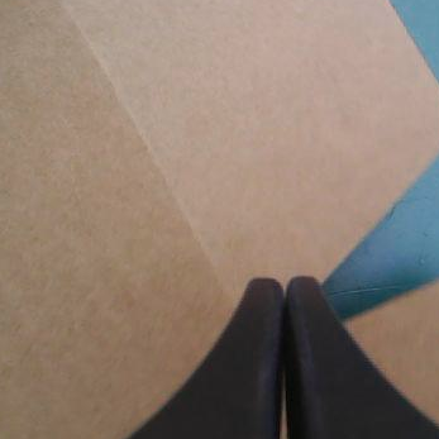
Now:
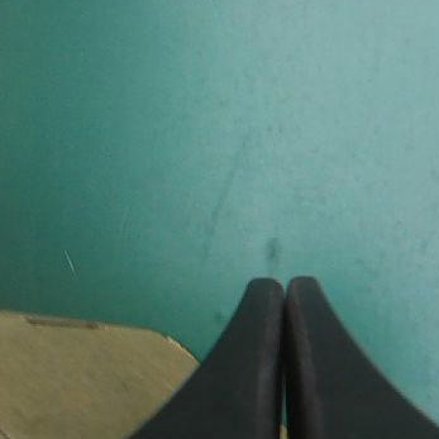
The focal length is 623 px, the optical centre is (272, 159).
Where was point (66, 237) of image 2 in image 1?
out of view
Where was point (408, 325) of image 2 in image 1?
out of view
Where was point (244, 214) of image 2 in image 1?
out of view
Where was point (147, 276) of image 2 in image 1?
out of view
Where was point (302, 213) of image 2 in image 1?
out of view
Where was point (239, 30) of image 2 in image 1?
out of view
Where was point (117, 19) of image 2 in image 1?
out of view
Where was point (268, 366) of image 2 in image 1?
on the gripper
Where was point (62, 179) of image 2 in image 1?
out of view
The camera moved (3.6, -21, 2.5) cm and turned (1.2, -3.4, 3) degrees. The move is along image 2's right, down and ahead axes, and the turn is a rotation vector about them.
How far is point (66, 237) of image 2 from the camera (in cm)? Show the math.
Match in image 1: out of view, so can't triangulate
Depth by eye ≈ 30.3 cm
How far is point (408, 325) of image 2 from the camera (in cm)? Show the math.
Match in image 1: out of view, so can't triangulate
Depth by eye ≈ 28.0 cm
